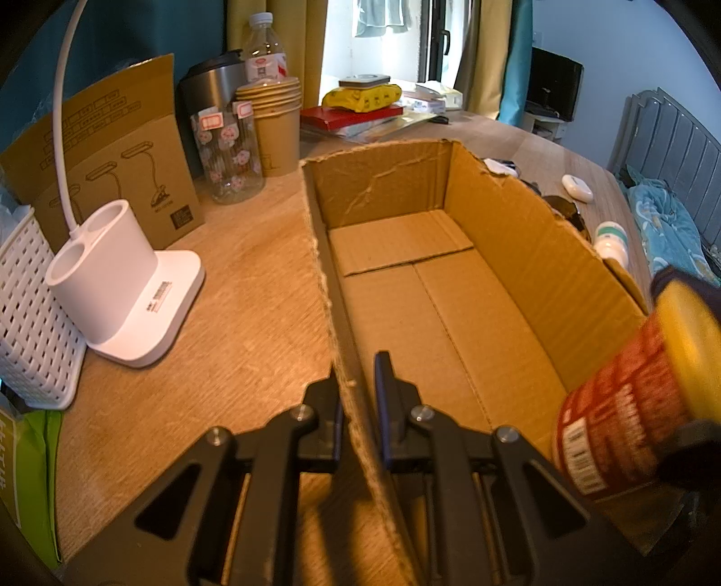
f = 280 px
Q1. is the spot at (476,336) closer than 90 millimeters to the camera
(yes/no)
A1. no

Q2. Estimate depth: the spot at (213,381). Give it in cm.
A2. 13.4 centimeters

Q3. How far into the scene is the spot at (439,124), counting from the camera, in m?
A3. 0.451 meters

